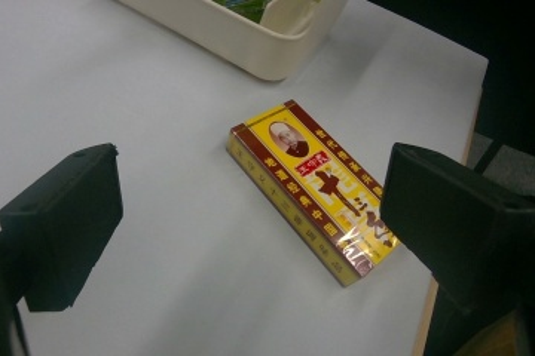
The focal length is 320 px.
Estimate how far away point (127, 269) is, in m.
0.176
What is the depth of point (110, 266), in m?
0.175
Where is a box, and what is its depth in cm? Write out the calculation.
Location: (324, 193)
Edges: (260, 116), (381, 259)
Size in the image = √((381 - 260)² + (259 - 116)²) = 187 px
True size ≈ 11.7 cm
Distance = focal length × true size / size in the image = 320 × 11.7 / 187 = 20.0 cm
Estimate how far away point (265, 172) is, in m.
0.203
